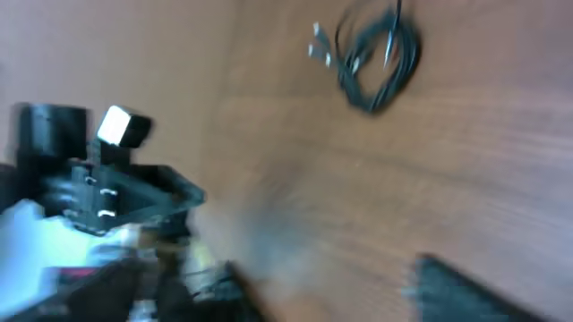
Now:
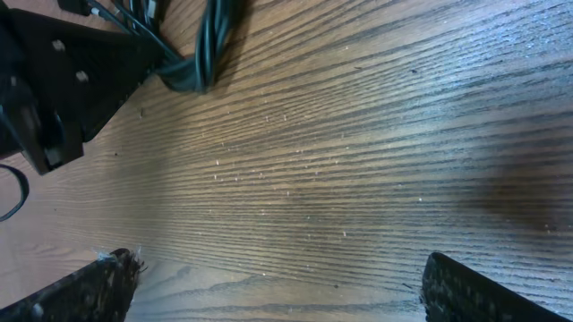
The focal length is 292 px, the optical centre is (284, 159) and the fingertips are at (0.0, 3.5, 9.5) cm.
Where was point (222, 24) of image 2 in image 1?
[392, 91]
